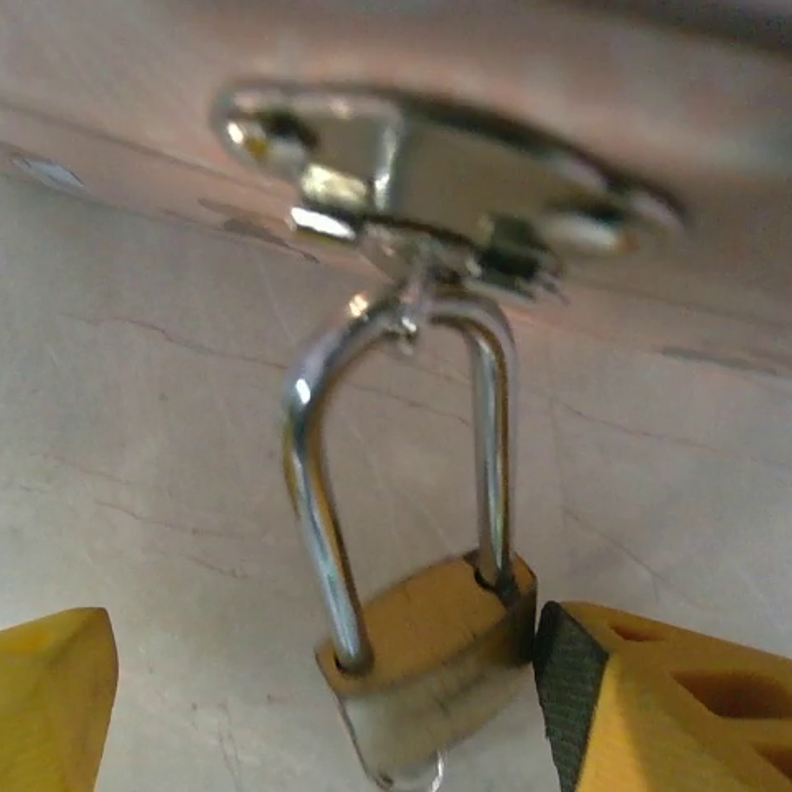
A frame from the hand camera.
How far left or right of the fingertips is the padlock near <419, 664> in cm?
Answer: Right 1.2 centimetres
